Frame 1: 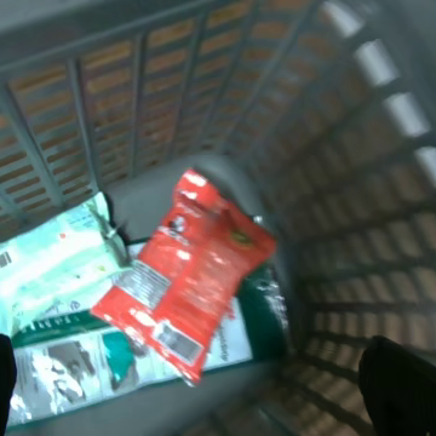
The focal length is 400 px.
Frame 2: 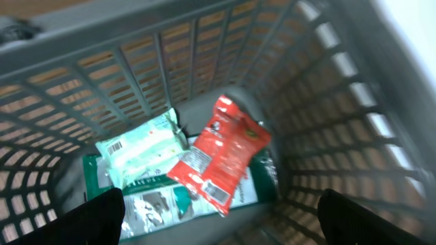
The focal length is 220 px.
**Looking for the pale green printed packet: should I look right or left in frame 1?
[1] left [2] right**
1

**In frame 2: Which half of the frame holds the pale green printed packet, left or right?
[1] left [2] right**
1

